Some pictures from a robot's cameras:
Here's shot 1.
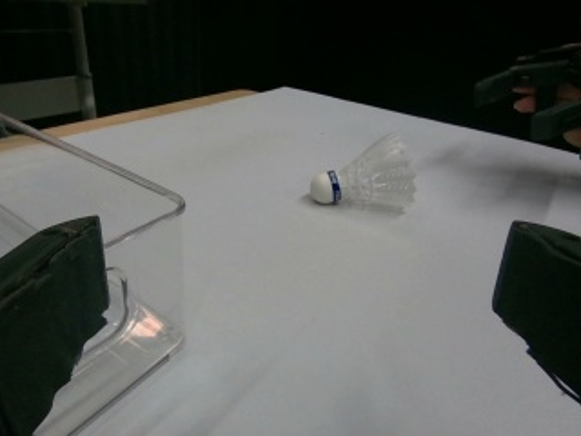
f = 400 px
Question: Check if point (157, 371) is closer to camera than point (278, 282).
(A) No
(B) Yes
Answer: B

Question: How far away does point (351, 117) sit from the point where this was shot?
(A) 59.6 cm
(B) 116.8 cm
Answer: A

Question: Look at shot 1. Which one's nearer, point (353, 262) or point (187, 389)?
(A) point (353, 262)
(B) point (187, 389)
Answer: B

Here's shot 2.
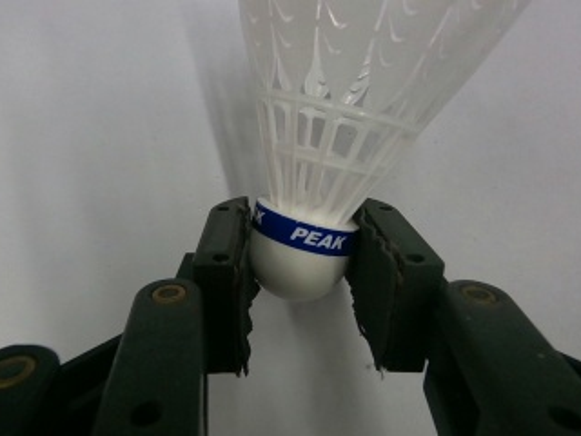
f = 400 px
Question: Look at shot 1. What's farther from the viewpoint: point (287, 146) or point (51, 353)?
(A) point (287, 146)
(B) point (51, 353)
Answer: A

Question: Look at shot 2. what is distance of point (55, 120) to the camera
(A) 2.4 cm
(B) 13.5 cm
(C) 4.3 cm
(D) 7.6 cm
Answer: B

